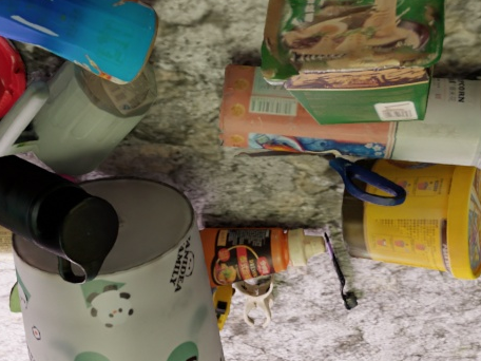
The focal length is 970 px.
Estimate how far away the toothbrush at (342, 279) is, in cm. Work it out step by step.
Edge pixels: (325, 227), (353, 308)
Real size across the view ≈ 9.9 cm
Apparent size = √((353 − 325)² + (308 − 227)²) = 86 px
Depth = focal length × real size / apparent size = 970 × 9.9 / 86 = 111.7 cm
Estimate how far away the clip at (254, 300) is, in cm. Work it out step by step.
Edge pixels: (254, 277), (254, 325)
Real size across the view ≈ 5.9 cm
Apparent size = 325 − 277 = 48 px
Depth = focal length × real size / apparent size = 970 × 5.9 / 48 = 119.2 cm
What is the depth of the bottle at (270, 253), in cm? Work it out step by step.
Edge pixels: (205, 262), (323, 237)
Real size across the view ≈ 13.2 cm
Apparent size = √((323 − 205)² + (262 − 237)²) = 121 px
Depth = focal length × real size / apparent size = 970 × 13.2 / 121 = 105.8 cm
